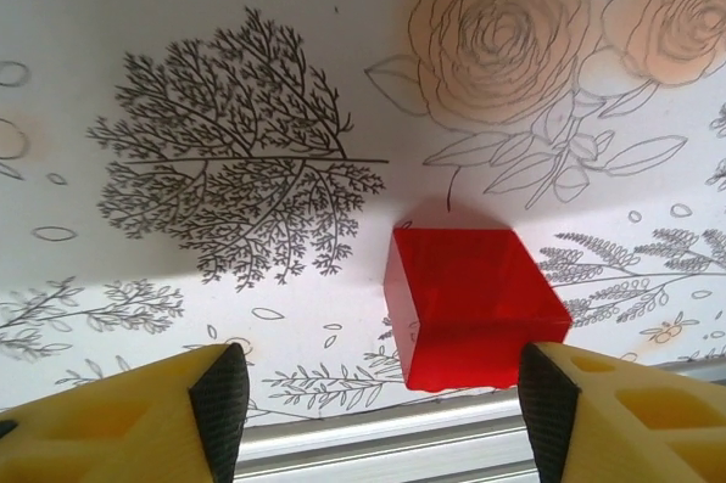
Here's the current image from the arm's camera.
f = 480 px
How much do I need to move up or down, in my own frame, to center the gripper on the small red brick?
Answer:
up by 0.9 centimeters
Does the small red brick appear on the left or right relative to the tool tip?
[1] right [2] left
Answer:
1
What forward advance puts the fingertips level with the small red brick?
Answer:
0.7 centimeters
